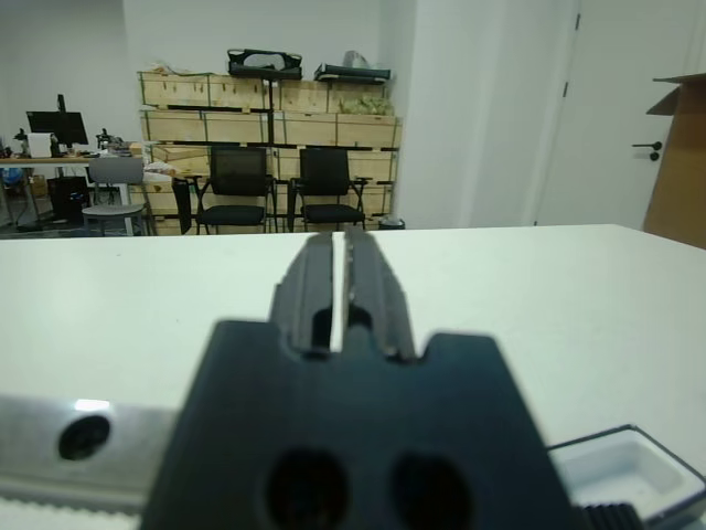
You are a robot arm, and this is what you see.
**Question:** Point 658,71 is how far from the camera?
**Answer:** 167.2 cm

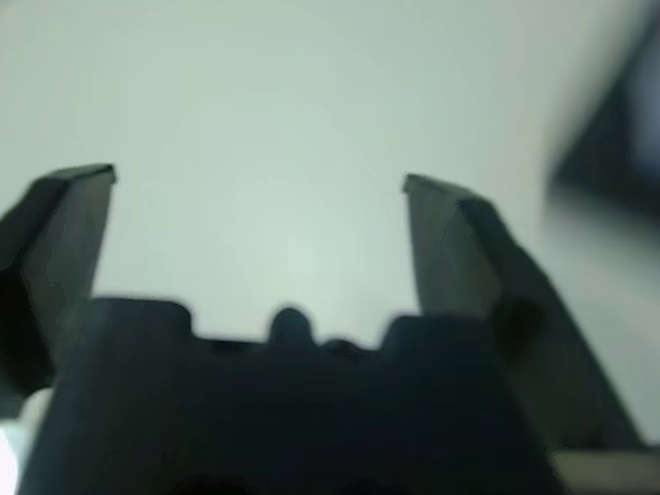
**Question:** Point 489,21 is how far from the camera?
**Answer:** 24.8 cm

